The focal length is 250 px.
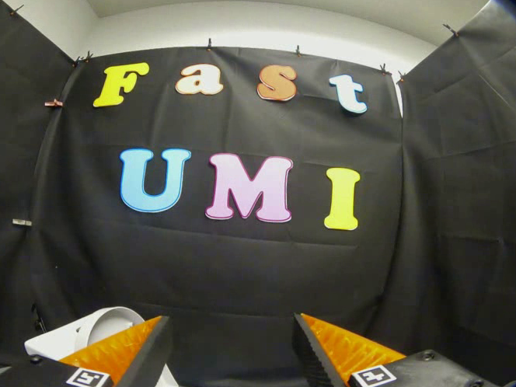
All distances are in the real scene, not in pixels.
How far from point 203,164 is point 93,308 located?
3.163ft

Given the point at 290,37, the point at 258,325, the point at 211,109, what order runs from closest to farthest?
the point at 258,325
the point at 211,109
the point at 290,37

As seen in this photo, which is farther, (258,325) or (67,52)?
(67,52)

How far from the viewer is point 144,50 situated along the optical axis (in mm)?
1359

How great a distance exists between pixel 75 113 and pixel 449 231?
2.003 meters

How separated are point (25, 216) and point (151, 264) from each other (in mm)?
798

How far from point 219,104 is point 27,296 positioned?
159.2cm

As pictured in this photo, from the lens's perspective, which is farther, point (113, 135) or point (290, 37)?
point (290, 37)

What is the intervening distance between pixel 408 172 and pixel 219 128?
0.936m

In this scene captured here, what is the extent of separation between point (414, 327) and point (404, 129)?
1113mm

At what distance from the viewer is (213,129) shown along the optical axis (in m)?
1.154

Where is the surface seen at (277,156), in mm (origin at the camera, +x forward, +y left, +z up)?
(1110, -89, 187)

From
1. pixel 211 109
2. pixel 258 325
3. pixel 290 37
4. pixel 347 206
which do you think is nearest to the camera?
pixel 258 325

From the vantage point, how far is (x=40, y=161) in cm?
102.5

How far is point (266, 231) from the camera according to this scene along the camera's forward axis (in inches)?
39.51

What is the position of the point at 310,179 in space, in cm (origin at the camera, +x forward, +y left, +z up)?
(107.9, -22.6, 7.2)

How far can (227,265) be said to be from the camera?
0.962 meters

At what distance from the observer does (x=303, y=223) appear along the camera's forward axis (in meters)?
1.016

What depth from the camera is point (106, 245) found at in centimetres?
96.2

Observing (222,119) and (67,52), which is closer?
(222,119)

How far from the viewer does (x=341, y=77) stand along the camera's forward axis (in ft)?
4.328

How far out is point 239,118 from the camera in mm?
1181

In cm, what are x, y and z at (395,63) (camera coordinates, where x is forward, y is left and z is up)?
(145.3, -103.6, 111.4)
